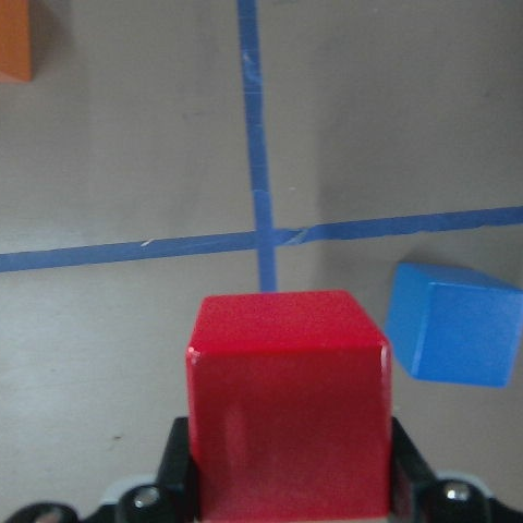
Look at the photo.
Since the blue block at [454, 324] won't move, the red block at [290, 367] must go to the right in the image to meet it.
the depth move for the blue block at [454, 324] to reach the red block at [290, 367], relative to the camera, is closer
